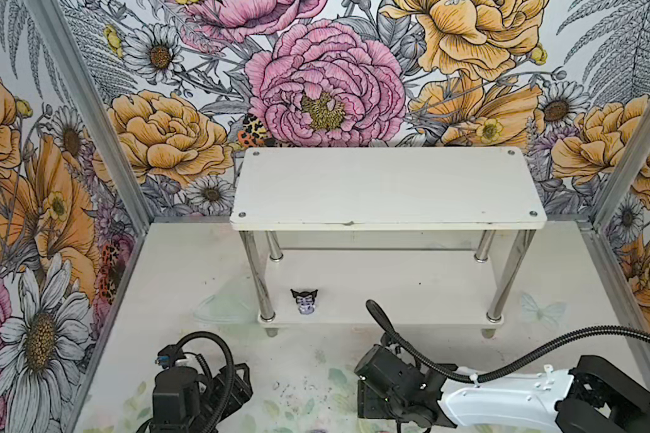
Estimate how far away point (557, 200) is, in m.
1.25
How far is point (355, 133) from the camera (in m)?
1.07
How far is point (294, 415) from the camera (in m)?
0.90
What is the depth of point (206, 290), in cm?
108.8
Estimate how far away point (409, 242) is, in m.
1.18
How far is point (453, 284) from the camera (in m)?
1.02
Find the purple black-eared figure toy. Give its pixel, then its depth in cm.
(306, 301), 92.7 cm
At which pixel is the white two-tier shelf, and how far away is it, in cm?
(337, 237), 117.7 cm
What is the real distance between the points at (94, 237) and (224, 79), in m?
0.44
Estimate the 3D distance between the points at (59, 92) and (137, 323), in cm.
48.0
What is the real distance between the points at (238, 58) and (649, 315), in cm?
105.7
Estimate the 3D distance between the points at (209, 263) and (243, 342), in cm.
23.5
